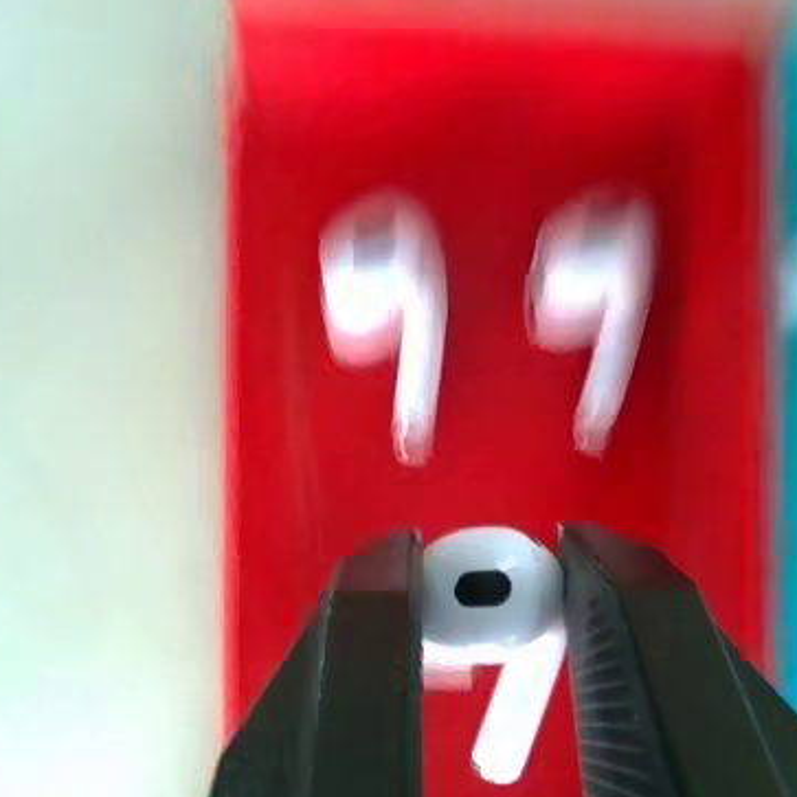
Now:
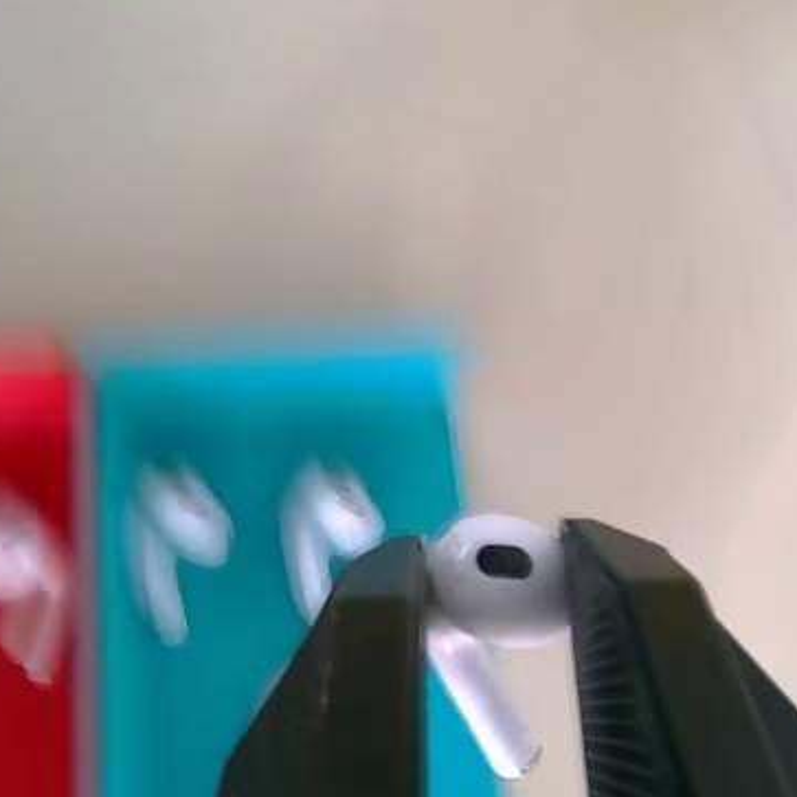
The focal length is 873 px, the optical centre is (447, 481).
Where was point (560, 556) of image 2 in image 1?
on the gripper
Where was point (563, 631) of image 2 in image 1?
on the gripper
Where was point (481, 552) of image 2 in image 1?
moved
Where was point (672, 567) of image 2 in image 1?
on the gripper
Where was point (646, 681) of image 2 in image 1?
on the gripper
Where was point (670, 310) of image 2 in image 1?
out of view
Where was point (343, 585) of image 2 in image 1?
on the gripper
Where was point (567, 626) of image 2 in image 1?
on the gripper
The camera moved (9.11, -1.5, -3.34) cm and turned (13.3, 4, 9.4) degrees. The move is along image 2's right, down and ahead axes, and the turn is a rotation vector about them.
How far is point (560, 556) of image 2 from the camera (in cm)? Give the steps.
Same point in image 1: it moves with the camera, so can't triangulate
Depth ≈ 9.7 cm
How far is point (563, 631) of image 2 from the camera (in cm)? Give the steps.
Same point in image 1: it moves with the camera, so can't triangulate
Depth ≈ 9.8 cm
